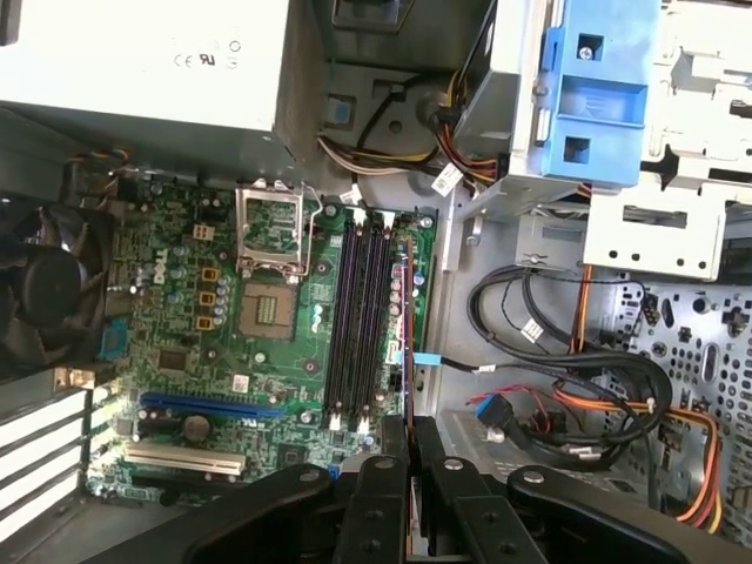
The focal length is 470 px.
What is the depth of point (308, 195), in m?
0.331
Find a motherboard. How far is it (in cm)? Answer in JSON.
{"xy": [254, 346], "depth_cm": 35.0}
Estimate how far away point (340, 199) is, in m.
0.354
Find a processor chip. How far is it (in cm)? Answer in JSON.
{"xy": [267, 306], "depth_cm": 34.8}
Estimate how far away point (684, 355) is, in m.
0.279
